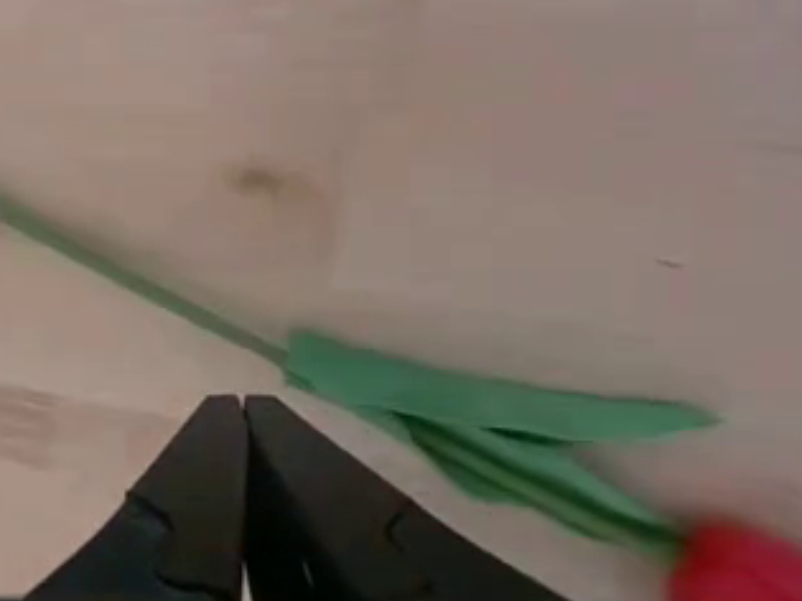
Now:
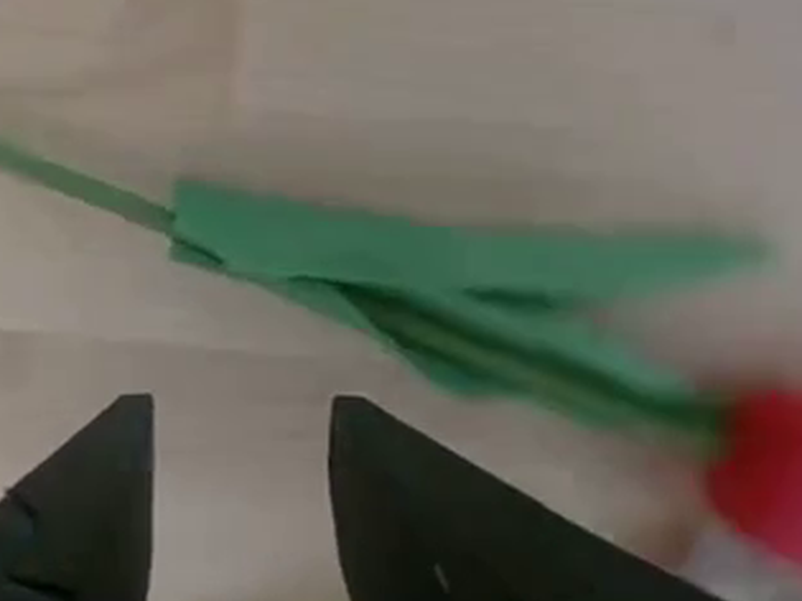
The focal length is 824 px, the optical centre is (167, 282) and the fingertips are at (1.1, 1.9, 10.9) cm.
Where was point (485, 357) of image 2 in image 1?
[502, 476]
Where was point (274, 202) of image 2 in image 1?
[357, 351]
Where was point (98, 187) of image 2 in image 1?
[238, 330]
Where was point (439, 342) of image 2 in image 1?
[464, 459]
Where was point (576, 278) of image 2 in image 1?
[565, 424]
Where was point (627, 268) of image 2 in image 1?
[604, 420]
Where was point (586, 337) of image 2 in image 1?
[575, 468]
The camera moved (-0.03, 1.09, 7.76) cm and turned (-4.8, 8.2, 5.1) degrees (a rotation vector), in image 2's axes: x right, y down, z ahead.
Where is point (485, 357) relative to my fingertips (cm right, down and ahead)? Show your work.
Match in image 1: (502, 476)
Lens distortion: small
Corrected for the turn = (502, 476) rotated by (4.8, -8.2, -5.1) degrees = (379, 374)
Parallax in x = 379 - 485 = -106 px
Pixels from centre = 379 - 167 = 212 px
Depth = (focal length * move right - pixels from centre * move ahead) / parallax = (824 * (-0.03) - 212 * 7.76) / (-106) = (-24.72 - 1645.12) / (-106) = -1669.84 / (-106) = 15.8 cm
Right of the camera = (x - centre x) * depth / focal length = (485 - 167) * 15.8 / 824 = 6.1 cm
Down from the camera = (y - centre y) * depth / focal length = (357 - 282) * 15.8 / 824 = 1.4 cm
Offset = (right, down, depth) - fingertips = (6.1, 1.4, 15.8) - (1.1, 1.9, 10.9) = (5.0, -0.5, 4.9) cm
If I closed now, would that point be between the fingertips? no
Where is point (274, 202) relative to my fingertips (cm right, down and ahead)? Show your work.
Match in image 1: (357, 351)
Lens distortion: small
Corrected for the turn = (357, 351) rotated by (4.8, -8.2, -5.1) degrees = (238, 269)
Parallax in y = 269 - 202 = 67 px
Pixels from centre = 269 - 282 = -13 px
Depth = (focal length * move down - pixels from centre * move ahead) / parallax = (824 * 1.09 - (-13) * 7.76) / 67 = (898.16 - (-100.88)) / 67 = 999.04 / 67 = 14.9 cm
Right of the camera = (x - centre x) * depth / focal length = (274 - 167) * 14.9 / 824 = 1.9 cm
Down from the camera = (y - centre y) * depth / focal length = (202 - 282) * 14.9 / 824 = -1.4 cm
Offset = (right, down, depth) - fingertips = (1.9, -1.4, 14.9) - (1.1, 1.9, 10.9) = (0.8, -3.3, 4.0) cm
If I closed now, would that point be between the fingertips? no
